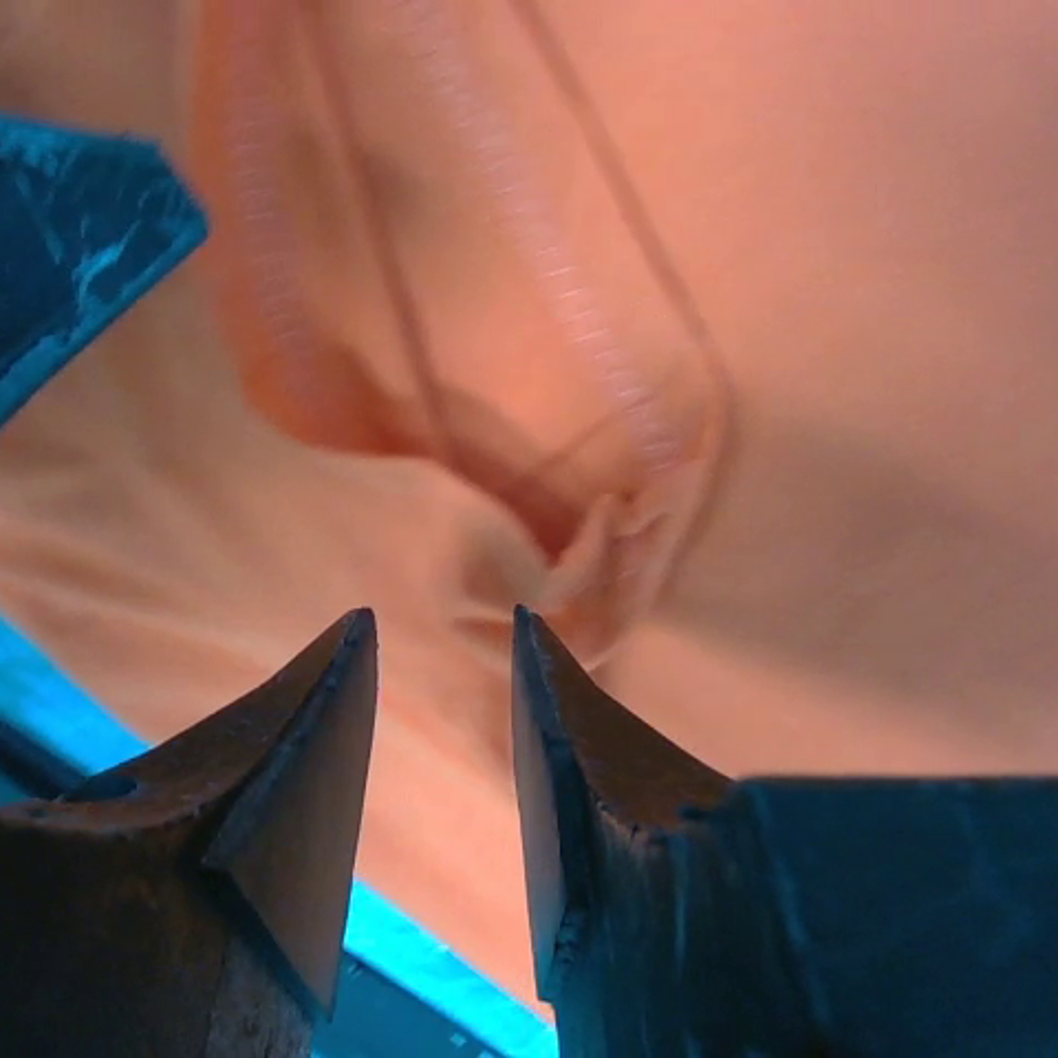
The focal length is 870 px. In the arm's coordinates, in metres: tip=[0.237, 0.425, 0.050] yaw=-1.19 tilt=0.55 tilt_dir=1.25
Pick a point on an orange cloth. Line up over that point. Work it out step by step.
Orange cloth: at (710, 331)
Where the gripper would land: (507, 550)
Offset right in the picture ≈ 0.032 m
Offset up in the picture ≈ 0.048 m
Picture right, in the arm's axes = (cos(yaw), sin(yaw)) = (cos(-1.19), sin(-1.19)) = (0.372, -0.928)
Picture up, in the arm's axes = (-sin(yaw), cos(yaw)) = (0.928, 0.372)
Move = offset right × picture right + offset up × picture up = 0.032 × (0.372, -0.928) + 0.048 × (0.928, 0.372) = (0.056, -0.012) m
New position = tip + move = (0.237, 0.425) + (0.056, -0.012) = (0.293, 0.413) m
Distance to move = √(0.056² + (-0.012)²) = 0.057 m
Lined up before the move (within 0.02 m)? 0.057 ≥ 0.02, so no
